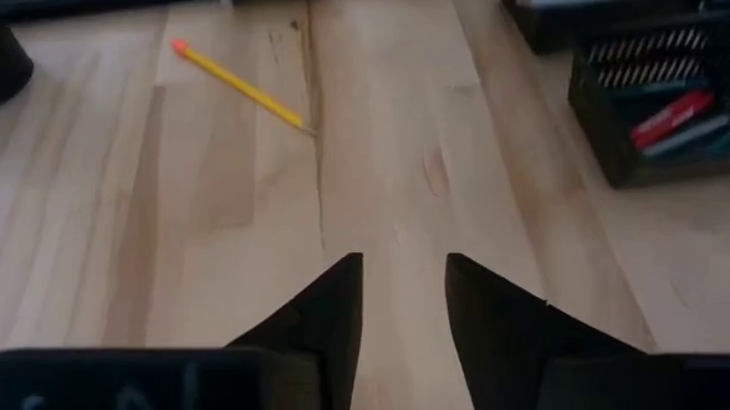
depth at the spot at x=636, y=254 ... 24.7 cm
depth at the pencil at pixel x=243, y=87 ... 34.3 cm
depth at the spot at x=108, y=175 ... 31.1 cm
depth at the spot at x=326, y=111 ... 32.6 cm
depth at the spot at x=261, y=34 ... 37.9 cm
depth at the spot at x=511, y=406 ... 6.8 cm
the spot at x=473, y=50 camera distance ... 34.8 cm
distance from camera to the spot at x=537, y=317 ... 6.8 cm
